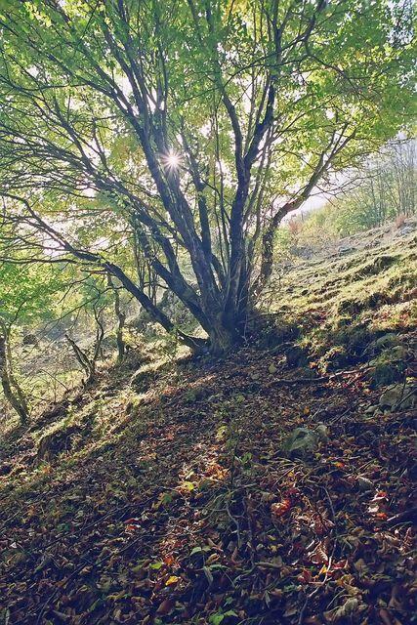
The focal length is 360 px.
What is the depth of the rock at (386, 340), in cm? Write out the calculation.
Opposite edges: (373, 345), (400, 338)
Physical size ~ 36.9 cm
Size in the image = sqrt((400 - 373)**2 + (345 - 338)**2) = 28 px
Distance = focal length * physical size / size in the image = 360 * 36.9 / 28 = 474.4 cm
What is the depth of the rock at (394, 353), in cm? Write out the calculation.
Opposite edges: (383, 355), (407, 351)
Physical size ~ 29.8 cm
Size in the image = sqrt((407 - 383)**2 + (355 - 351)**2) = 24 px
Distance = focal length * physical size / size in the image = 360 * 29.8 / 24 = 447.0 cm
